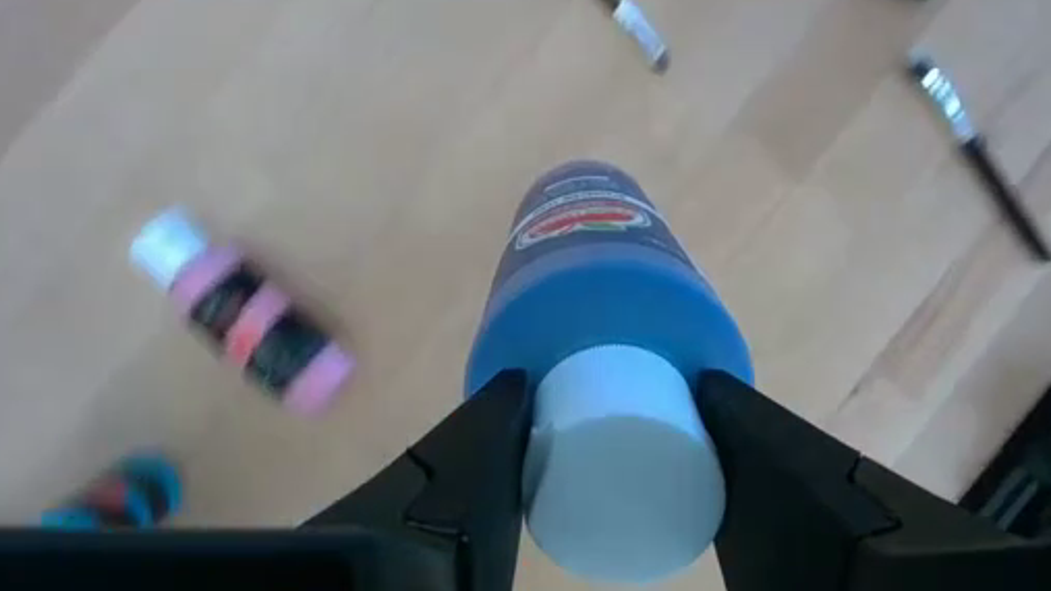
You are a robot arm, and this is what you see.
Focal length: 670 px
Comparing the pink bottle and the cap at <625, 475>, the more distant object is the pink bottle.
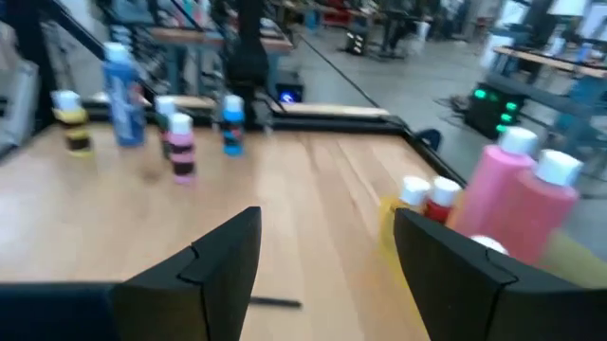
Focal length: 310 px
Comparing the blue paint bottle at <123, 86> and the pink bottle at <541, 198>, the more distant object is the blue paint bottle.
